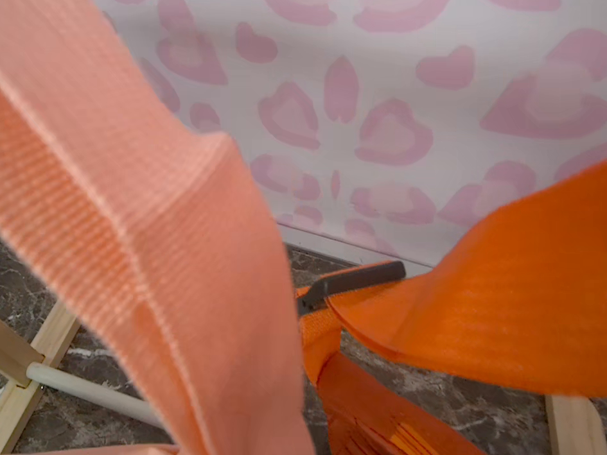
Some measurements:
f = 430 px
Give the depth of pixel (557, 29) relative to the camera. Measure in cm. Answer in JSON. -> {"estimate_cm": 27}
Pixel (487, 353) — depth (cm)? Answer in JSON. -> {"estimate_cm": 11}
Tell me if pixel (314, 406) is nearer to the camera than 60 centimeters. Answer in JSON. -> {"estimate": true}
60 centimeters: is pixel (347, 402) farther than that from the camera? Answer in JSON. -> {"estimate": false}
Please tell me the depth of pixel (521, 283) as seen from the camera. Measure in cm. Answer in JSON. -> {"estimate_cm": 10}
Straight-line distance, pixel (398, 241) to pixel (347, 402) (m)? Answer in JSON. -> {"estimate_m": 0.21}
